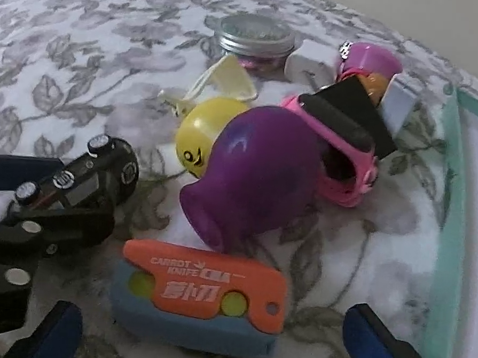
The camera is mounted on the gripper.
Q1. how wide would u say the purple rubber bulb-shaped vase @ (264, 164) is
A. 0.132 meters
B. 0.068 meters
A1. B

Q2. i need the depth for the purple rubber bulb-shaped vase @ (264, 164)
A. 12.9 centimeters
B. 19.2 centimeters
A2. A

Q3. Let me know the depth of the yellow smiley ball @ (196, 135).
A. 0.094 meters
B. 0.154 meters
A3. B

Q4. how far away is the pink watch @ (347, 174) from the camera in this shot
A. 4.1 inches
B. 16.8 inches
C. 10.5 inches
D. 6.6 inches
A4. D

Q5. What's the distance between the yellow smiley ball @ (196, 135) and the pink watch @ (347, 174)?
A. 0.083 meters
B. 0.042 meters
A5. A

